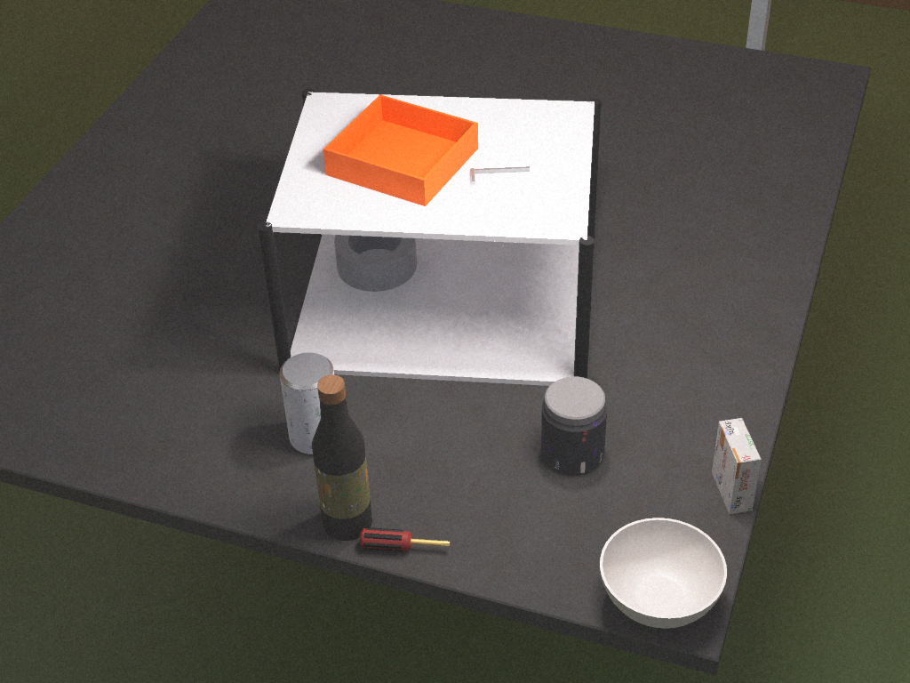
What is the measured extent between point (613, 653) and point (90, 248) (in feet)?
3.469

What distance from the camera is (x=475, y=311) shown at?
1976 mm

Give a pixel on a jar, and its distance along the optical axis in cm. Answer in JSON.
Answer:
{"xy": [573, 425], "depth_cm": 170.1}

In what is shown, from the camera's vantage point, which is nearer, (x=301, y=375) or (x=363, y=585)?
(x=301, y=375)

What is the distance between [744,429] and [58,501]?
1.435 metres

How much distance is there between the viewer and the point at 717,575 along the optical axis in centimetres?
159.4

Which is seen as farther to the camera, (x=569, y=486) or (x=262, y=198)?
(x=262, y=198)

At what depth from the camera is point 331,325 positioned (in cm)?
196.3

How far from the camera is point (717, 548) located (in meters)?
1.597

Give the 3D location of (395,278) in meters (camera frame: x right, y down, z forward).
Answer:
(-0.083, -0.088, 2.008)

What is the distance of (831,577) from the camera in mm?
2443

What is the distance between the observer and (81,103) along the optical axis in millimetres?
3593

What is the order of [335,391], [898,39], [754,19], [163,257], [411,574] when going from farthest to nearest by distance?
[898,39], [754,19], [163,257], [411,574], [335,391]

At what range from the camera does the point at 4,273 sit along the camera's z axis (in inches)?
81.82

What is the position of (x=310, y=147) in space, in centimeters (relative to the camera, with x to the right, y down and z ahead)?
(-18.9, -25.4, 186.3)

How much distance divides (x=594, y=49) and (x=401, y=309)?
0.754m

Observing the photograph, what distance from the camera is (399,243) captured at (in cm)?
205.1

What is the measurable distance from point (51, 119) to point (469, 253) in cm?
184.6
